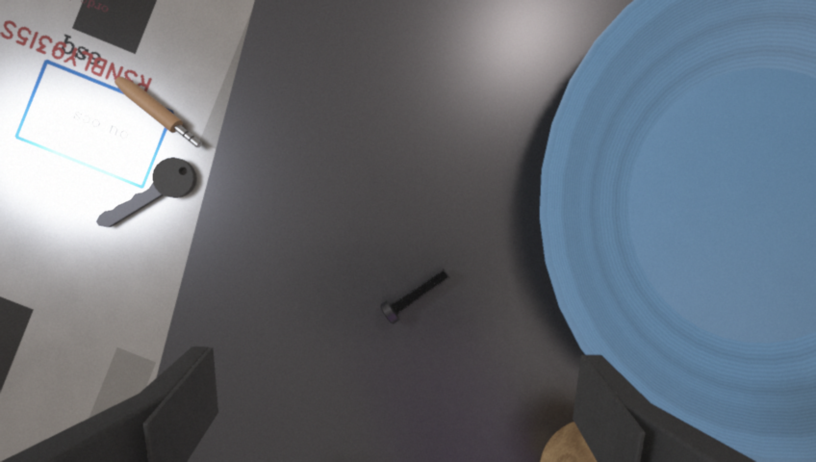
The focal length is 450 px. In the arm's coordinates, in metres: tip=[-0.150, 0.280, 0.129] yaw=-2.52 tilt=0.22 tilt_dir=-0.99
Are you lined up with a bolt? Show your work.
Bolt: pixel (411, 297)
Spot straight below the gripper: (397, 314)
Error right in the picture ≈ 0.007 m
Error up in the picture ≈ 0.008 m
Picture right, in the arm's axes = (cos(yaw), sin(yaw)) = (cos(-2.52), sin(-2.52)) = (-0.813, -0.582)
Picture up, in the arm's axes = (-sin(yaw), cos(yaw)) = (0.582, -0.813)
Move = error right × picture right + error up × picture up = 0.007 × (-0.813, -0.582) + 0.008 × (0.582, -0.813) = (-0.001, -0.011) m
Goal = tip + move = (-0.150, 0.280) + (-0.001, -0.011) = (-0.151, 0.269) m
Distance to move = √((-0.001)² + (-0.011)²) = 0.011 m
Lined up (within 0.02 m)? 0.011 < 0.02, so yes
